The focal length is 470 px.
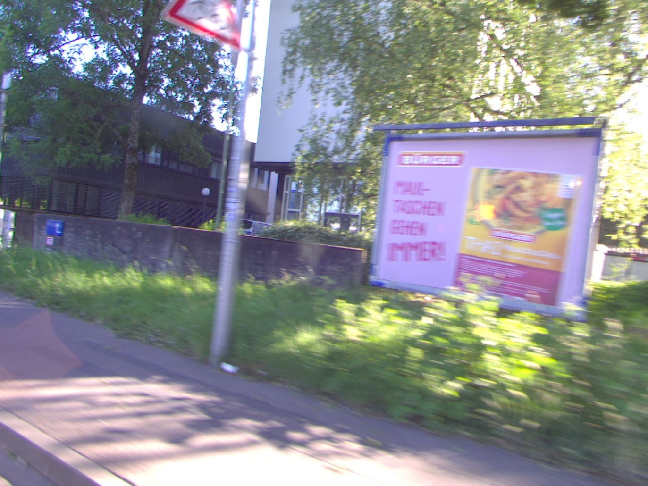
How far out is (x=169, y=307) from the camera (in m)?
6.66

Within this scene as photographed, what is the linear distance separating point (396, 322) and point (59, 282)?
512 cm

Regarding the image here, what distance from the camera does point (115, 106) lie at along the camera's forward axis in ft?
69.9

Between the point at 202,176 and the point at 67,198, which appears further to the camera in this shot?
the point at 202,176

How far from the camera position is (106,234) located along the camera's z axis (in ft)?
33.2

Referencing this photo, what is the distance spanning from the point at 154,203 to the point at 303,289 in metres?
24.1

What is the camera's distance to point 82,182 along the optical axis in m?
26.7

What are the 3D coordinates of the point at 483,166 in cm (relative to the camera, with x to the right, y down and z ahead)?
(272, -126, 777)

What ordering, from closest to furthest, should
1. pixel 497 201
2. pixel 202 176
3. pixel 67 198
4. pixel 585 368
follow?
1. pixel 585 368
2. pixel 497 201
3. pixel 67 198
4. pixel 202 176

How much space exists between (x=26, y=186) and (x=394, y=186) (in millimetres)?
27129

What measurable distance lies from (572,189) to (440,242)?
230 cm

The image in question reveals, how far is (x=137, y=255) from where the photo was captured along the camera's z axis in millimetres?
9486

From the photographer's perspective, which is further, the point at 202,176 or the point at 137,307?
the point at 202,176

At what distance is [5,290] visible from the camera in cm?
804

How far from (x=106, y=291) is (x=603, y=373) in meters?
6.46

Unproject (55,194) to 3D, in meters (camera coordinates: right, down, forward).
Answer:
(-14.03, -2.44, 25.97)

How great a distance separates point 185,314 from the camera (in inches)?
236

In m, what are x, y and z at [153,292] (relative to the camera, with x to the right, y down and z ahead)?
(-2.57, 0.73, 7.33)

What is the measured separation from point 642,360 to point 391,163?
518cm

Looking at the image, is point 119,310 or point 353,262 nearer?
point 119,310

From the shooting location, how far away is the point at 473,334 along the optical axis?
166 inches

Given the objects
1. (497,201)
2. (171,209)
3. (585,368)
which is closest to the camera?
(585,368)

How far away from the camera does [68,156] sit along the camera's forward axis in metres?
16.5
